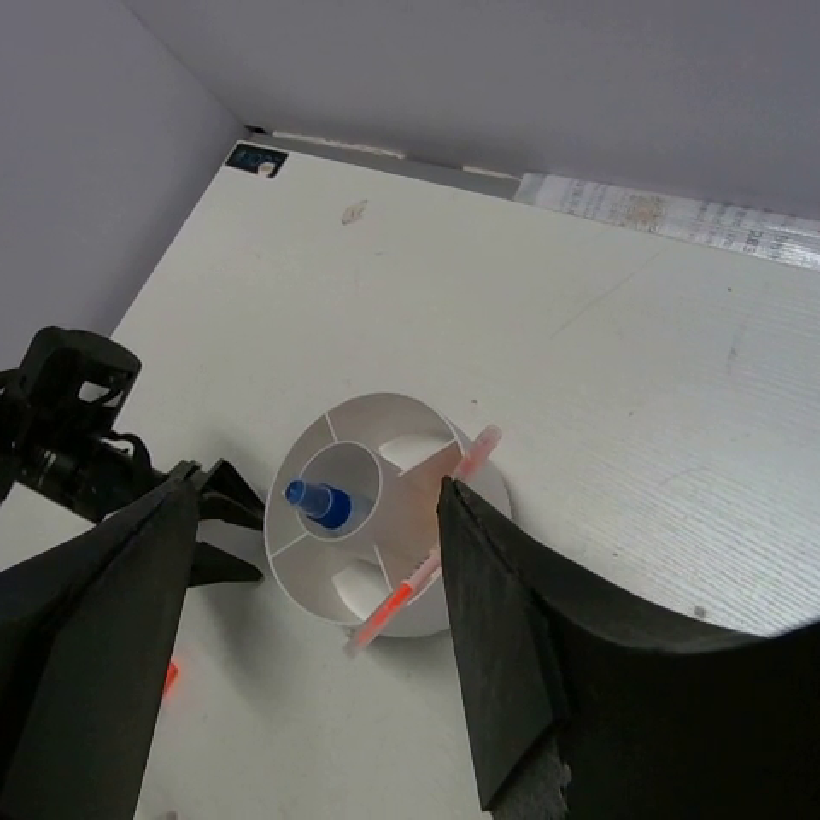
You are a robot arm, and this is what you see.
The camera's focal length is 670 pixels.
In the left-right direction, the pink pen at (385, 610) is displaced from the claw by 2.7 centimetres to the right.
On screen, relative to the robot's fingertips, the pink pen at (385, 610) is lower.
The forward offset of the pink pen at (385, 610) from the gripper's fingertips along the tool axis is 6.7 centimetres.
